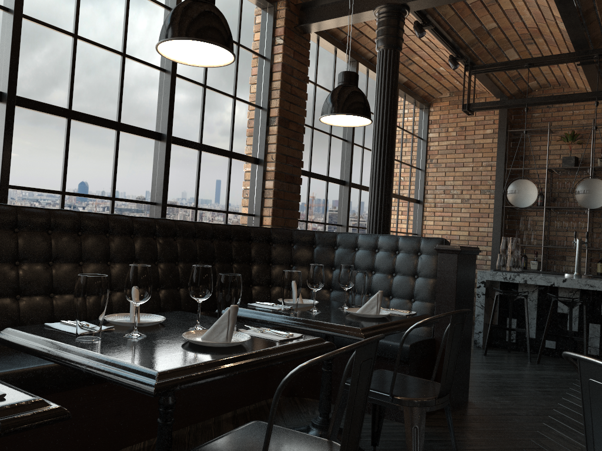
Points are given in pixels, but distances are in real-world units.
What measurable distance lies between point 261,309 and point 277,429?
2.89ft

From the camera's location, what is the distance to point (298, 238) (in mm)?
4296

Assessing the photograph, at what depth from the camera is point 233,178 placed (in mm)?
4900

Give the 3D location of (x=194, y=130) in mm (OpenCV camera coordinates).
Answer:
(-917, -816, 4480)

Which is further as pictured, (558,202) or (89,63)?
(558,202)

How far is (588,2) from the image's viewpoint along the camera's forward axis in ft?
16.3

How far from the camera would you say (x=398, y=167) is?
7.91 metres

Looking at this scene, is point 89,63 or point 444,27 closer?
point 89,63

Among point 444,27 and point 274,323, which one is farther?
point 444,27

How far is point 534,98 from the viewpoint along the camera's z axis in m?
6.11

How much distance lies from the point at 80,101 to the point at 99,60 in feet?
1.13

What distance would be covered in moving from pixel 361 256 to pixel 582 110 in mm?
5483

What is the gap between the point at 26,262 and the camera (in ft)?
8.98

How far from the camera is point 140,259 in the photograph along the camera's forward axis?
3333mm

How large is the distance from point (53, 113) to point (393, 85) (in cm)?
277

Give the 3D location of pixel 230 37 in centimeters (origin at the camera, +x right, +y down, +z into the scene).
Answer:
(-26, -68, 188)

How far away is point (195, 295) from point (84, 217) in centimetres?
145

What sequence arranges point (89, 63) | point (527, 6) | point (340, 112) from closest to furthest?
point (340, 112), point (89, 63), point (527, 6)

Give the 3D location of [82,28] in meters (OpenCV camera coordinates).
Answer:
(-1.51, -1.36, 3.60)

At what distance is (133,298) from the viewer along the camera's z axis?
1.75 metres

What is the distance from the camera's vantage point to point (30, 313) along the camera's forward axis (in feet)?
8.86

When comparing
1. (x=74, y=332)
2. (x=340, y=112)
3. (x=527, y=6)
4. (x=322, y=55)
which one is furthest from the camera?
(x=322, y=55)

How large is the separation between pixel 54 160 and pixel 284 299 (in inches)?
77.4
